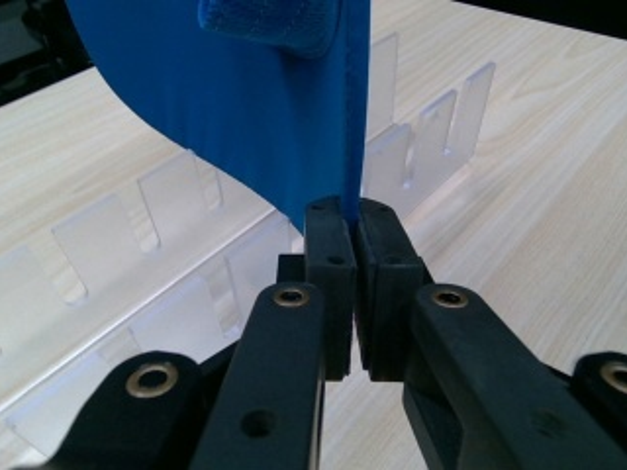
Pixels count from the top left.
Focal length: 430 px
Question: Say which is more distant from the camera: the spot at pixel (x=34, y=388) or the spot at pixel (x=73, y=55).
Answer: the spot at pixel (x=73, y=55)

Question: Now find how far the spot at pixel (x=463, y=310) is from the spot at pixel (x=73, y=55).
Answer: 1.292 meters

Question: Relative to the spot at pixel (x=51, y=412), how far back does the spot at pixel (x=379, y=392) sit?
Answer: 0.055 meters

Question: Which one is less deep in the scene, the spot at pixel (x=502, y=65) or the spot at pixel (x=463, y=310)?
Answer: the spot at pixel (x=463, y=310)

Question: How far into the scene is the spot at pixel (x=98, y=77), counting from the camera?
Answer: 0.398 meters

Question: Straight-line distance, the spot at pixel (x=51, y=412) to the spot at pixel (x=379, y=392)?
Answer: 0.120 meters

